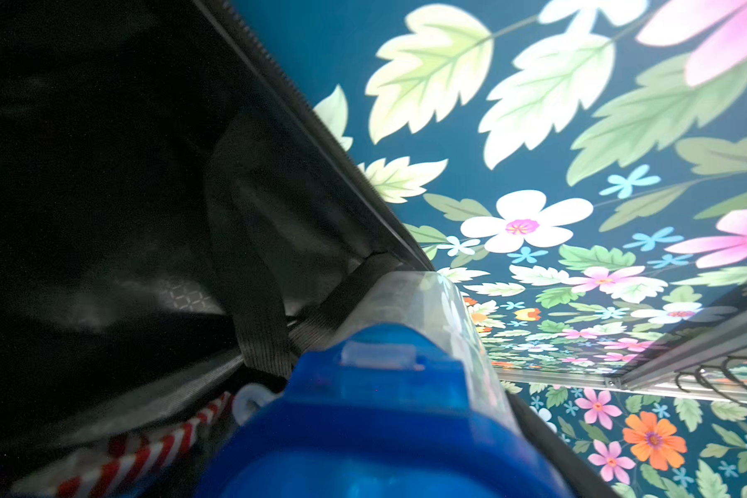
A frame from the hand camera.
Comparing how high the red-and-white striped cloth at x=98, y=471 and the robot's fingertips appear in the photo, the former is lower.
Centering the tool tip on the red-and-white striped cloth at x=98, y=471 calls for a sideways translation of 8.4 cm to the left.
